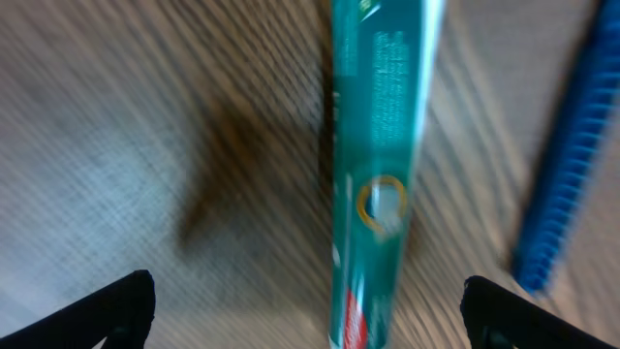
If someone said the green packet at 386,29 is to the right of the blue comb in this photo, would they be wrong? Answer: yes
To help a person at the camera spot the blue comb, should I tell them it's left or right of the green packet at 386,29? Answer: right
